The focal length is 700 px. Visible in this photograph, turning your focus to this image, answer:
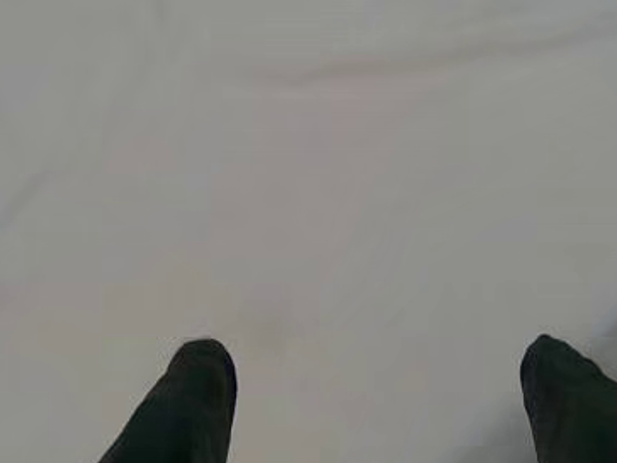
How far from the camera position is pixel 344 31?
1.496 feet

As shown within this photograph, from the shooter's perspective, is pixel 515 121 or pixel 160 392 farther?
pixel 515 121

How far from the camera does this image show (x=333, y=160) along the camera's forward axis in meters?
0.403

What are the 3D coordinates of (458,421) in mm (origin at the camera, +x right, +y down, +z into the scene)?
(69, 88, 322)

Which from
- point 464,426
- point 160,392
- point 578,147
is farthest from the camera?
point 578,147

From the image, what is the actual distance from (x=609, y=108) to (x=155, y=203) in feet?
0.883

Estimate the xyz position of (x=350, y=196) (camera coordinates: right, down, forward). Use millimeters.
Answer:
(23, -19, 389)

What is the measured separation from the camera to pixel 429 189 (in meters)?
0.387

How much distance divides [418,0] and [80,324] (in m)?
0.295

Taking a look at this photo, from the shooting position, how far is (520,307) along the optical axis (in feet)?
1.139

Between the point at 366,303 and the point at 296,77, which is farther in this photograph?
the point at 296,77

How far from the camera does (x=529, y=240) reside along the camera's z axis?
36.6 centimetres

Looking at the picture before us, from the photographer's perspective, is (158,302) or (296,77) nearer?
(158,302)

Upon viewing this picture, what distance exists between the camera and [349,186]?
39.3 centimetres

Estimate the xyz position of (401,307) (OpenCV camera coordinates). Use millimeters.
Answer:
(47, 38, 352)

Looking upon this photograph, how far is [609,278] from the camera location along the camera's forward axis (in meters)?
0.353

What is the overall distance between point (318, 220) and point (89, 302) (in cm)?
13.0

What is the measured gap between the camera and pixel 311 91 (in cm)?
43.2

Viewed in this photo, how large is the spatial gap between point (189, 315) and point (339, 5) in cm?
23.6

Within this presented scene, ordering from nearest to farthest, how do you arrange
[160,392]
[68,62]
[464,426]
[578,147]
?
[160,392] < [464,426] < [578,147] < [68,62]

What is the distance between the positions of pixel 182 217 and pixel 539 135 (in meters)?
0.209

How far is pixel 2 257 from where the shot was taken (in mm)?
392

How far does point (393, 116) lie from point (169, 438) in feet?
1.168
